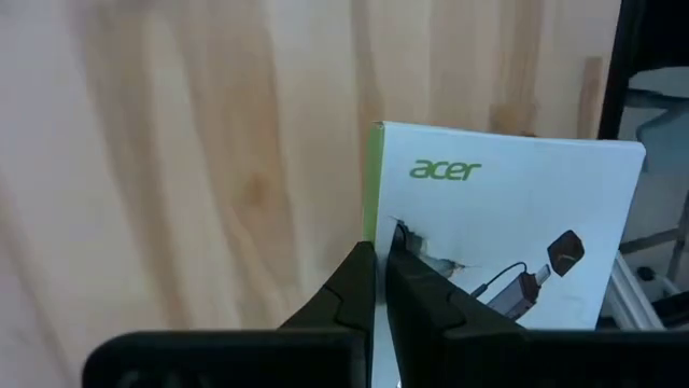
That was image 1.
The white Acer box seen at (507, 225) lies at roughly 11.1 cm from the camera.
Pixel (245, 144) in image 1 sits 20.7 cm from the camera.
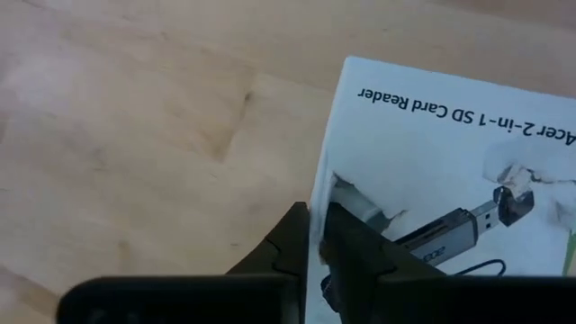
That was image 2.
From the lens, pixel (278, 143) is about 8.3 cm away.
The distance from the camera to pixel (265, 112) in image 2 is 8.3 cm.
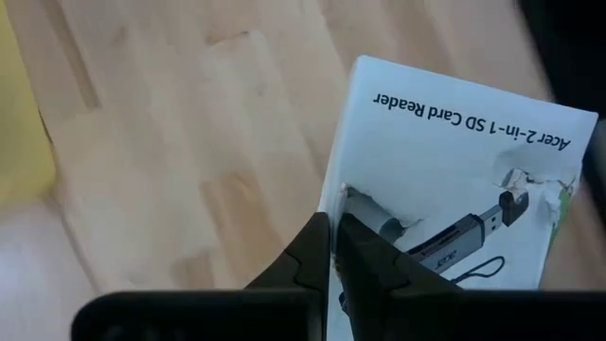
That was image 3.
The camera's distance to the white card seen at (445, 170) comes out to 11.1 cm.
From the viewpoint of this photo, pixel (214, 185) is 22.6 cm away.
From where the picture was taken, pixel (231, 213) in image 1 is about 21.5 cm away.
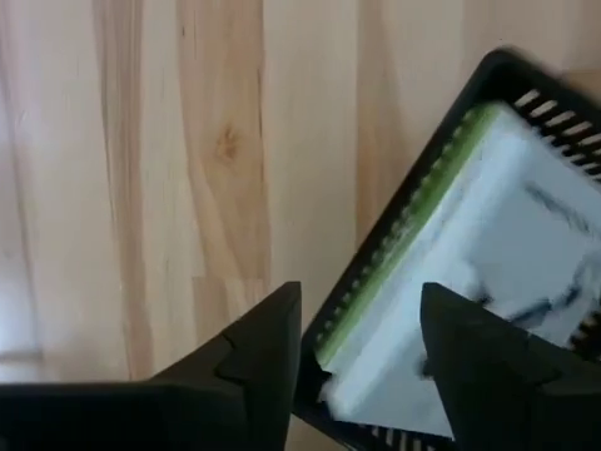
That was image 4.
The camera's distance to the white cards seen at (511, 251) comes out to 17.4 cm.
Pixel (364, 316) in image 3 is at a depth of 7.2 cm.
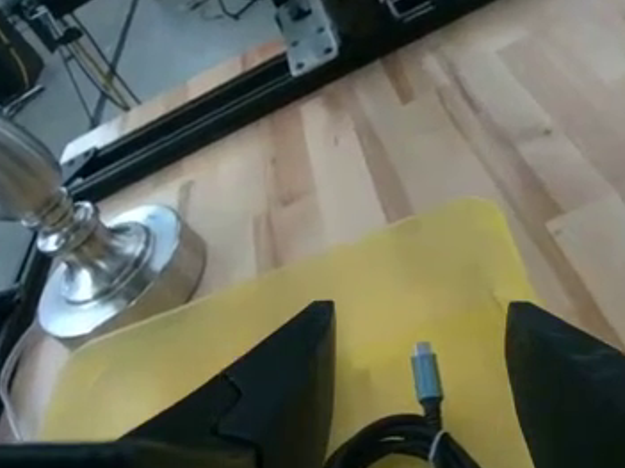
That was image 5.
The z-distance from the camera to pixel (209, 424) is 6.3 cm.
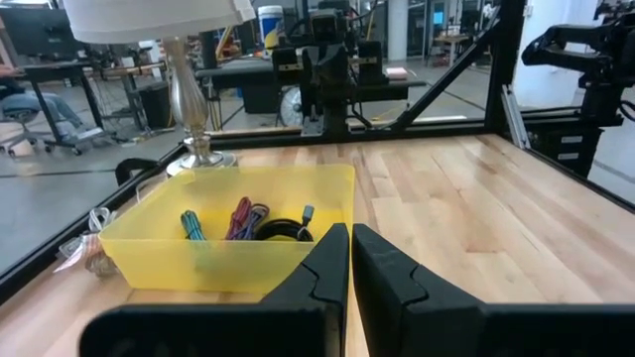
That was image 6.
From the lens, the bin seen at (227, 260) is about 32.1 cm away.
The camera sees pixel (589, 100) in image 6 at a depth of 76.4 cm.
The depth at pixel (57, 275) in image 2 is 9.5 cm.
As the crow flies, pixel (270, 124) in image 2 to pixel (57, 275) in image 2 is 8.6 cm.
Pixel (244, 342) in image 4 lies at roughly 7.1 cm from the camera.
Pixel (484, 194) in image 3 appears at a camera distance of 11.3 cm.
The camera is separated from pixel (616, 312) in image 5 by 28.4 cm.
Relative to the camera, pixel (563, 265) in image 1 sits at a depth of 11.9 cm.
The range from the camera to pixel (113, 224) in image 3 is 22.3 cm.
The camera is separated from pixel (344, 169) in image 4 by 22.3 cm.
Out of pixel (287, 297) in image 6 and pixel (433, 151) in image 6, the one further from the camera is pixel (433, 151) in image 6.
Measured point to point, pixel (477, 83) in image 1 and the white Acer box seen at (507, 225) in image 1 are 16.6 cm apart.
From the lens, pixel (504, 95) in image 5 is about 45.2 cm away.
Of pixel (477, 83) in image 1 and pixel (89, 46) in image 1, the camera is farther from pixel (477, 83) in image 1.
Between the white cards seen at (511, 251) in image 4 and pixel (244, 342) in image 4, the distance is 14.6 cm.
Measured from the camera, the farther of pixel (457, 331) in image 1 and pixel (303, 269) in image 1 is pixel (303, 269) in image 1.
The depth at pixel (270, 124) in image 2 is 8.3 cm.
